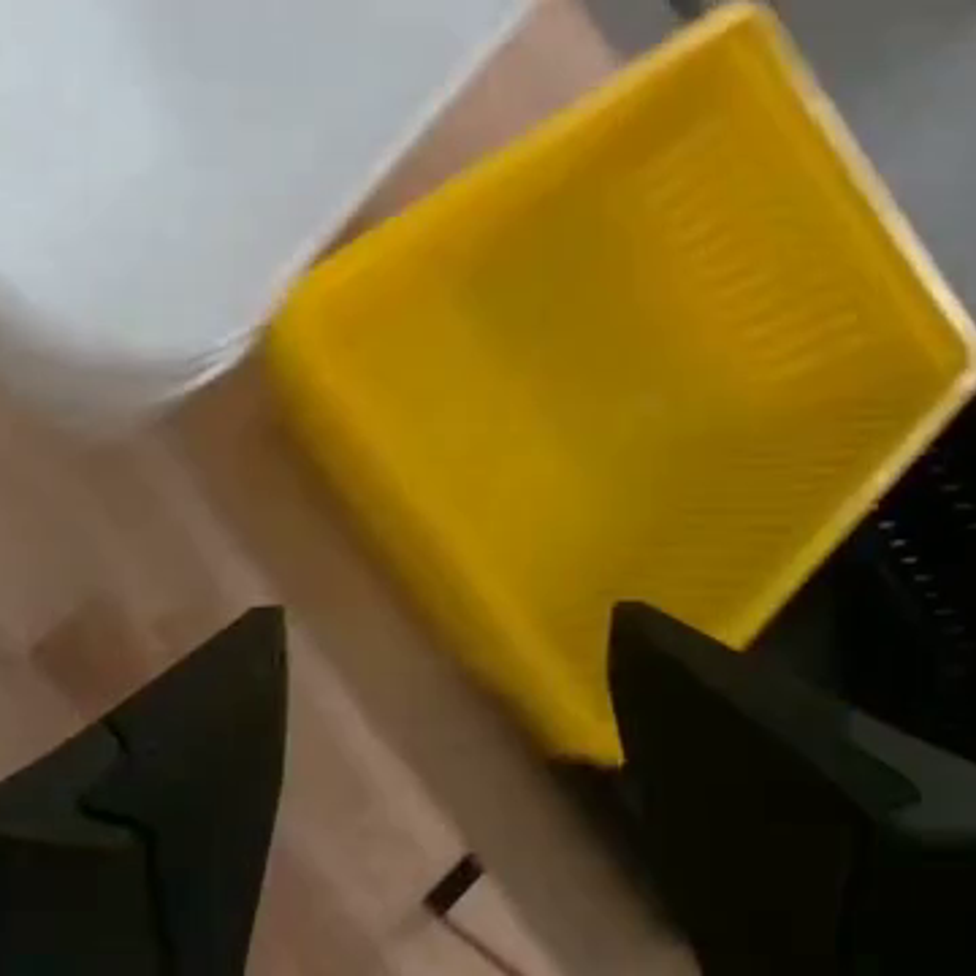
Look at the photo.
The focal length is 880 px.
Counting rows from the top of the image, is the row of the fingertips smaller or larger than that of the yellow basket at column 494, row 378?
Larger.
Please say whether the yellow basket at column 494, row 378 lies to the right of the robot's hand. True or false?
True.
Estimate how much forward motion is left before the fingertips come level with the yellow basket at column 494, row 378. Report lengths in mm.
309 mm.
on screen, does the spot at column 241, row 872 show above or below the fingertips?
Below.
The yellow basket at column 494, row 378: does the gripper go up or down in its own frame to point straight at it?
Down.
